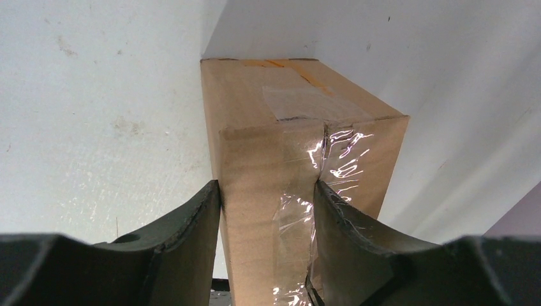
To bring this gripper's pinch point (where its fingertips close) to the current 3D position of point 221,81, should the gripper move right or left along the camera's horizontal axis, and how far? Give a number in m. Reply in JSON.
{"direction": "left", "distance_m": 0.029}

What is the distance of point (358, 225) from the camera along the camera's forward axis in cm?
8.5

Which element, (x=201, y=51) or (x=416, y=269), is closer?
(x=416, y=269)

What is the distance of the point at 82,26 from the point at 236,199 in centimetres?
15.1

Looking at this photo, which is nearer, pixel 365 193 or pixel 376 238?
pixel 376 238

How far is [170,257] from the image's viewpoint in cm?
6.4

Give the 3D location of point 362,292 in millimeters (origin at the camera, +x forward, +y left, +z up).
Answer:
(67, -22, -34)

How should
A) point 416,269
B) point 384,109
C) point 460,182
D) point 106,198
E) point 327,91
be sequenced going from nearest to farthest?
point 416,269 < point 384,109 < point 327,91 < point 106,198 < point 460,182

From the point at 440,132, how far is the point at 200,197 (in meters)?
0.344

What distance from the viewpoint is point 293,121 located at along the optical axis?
0.403 feet

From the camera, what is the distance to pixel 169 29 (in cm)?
18.8

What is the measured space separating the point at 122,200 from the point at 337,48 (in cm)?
23.5

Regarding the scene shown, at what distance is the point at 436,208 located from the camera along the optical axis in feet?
1.490

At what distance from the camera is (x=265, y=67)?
20.4 centimetres

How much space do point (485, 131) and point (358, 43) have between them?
27.4 cm

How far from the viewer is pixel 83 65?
0.596 feet

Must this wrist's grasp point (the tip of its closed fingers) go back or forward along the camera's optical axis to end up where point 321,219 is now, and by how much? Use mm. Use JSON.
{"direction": "back", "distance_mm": 41}

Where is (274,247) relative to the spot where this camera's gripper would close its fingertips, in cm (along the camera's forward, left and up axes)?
(0.4, -0.4, -3.5)

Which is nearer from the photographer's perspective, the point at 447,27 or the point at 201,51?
the point at 201,51

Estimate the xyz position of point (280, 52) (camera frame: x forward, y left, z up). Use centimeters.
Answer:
(22.4, -0.6, 8.3)

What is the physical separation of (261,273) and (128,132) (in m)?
0.149

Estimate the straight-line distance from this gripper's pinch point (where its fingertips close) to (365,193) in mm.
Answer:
56

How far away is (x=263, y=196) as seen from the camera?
13.2 cm

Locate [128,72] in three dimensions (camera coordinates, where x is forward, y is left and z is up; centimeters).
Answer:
(19.4, 10.2, 5.8)

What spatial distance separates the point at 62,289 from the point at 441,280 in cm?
5.3

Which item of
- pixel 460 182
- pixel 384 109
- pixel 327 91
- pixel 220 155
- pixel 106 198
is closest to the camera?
pixel 220 155

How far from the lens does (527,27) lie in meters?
0.305
